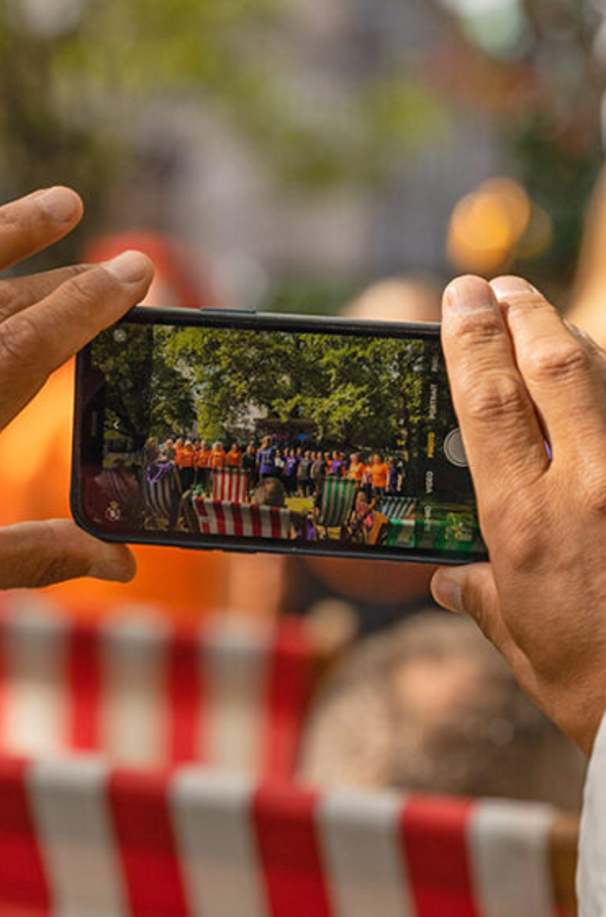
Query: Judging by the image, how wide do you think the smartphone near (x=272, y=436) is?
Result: 8.3 cm or so.
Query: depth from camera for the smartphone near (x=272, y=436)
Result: About 55.6 cm.
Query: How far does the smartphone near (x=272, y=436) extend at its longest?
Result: It's 14.0 cm long.
